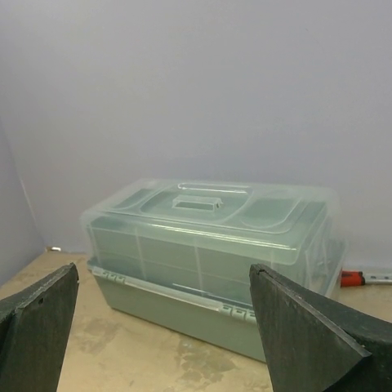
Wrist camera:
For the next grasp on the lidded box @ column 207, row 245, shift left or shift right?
Right.
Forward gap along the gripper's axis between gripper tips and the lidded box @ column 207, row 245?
20.6 centimeters.
